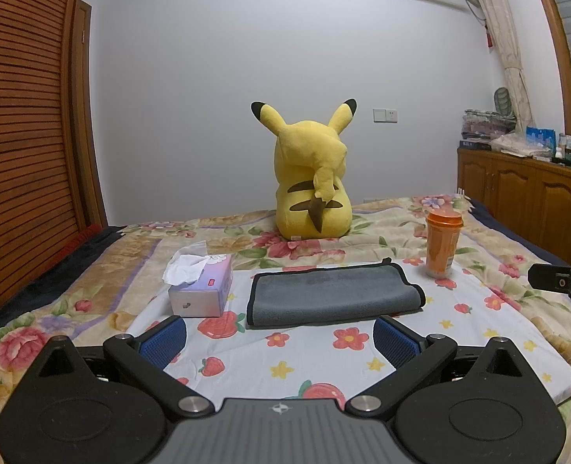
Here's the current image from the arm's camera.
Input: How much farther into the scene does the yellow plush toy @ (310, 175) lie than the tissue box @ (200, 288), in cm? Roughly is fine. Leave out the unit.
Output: 37
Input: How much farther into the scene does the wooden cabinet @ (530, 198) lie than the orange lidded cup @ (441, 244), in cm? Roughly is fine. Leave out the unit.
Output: 62
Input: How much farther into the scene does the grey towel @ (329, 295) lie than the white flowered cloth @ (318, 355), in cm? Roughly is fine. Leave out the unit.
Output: 13
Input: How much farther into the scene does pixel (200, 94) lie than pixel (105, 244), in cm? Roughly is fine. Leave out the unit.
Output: 82
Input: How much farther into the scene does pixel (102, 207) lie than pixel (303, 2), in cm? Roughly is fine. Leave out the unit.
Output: 27
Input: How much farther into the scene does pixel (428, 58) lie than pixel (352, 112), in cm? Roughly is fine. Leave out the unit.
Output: 67
